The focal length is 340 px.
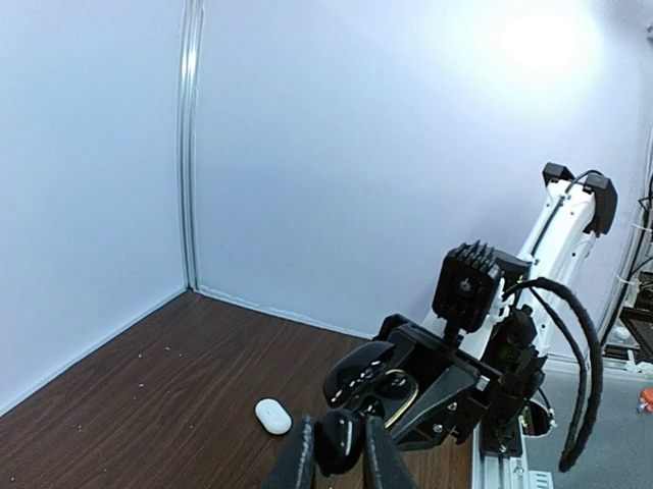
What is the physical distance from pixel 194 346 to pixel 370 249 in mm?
409

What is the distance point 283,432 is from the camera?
1.469 feet

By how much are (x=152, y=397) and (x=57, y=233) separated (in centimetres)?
33.8

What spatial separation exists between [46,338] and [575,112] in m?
1.06

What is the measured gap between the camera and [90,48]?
44.6 cm

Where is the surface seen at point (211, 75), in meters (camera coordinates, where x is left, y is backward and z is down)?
(0.289, -0.695, -0.420)

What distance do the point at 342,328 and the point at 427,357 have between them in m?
0.56

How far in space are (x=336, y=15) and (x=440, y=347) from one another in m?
0.65

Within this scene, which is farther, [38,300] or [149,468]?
[38,300]

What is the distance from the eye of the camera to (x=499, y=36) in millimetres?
495

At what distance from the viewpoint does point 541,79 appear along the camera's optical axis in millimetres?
497

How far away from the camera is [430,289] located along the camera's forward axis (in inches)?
27.36

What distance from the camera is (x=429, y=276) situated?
0.69 meters

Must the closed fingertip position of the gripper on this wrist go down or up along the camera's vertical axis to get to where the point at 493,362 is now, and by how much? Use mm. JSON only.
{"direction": "down", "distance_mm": 55}

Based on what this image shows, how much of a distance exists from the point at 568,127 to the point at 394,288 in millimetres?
484

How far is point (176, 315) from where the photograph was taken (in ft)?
2.36

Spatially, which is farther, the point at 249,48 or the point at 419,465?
the point at 249,48

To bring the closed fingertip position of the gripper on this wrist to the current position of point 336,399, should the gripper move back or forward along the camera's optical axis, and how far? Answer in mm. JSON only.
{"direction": "forward", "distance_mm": 66}

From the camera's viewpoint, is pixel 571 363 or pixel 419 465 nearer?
pixel 419 465

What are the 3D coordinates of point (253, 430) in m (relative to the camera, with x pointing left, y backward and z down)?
(0.121, -0.452, 0.258)

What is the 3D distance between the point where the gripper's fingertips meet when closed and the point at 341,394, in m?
0.07

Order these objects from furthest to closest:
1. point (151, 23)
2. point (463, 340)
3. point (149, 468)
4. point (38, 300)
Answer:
point (151, 23), point (38, 300), point (149, 468), point (463, 340)

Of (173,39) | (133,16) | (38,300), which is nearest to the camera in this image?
(38,300)

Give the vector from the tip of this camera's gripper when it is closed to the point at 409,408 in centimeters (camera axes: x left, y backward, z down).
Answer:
(-4.0, -8.1, 3.1)

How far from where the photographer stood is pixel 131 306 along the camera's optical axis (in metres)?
0.68

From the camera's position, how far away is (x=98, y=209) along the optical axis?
565 millimetres

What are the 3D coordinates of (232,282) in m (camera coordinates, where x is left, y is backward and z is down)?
(0.265, -0.853, 0.071)
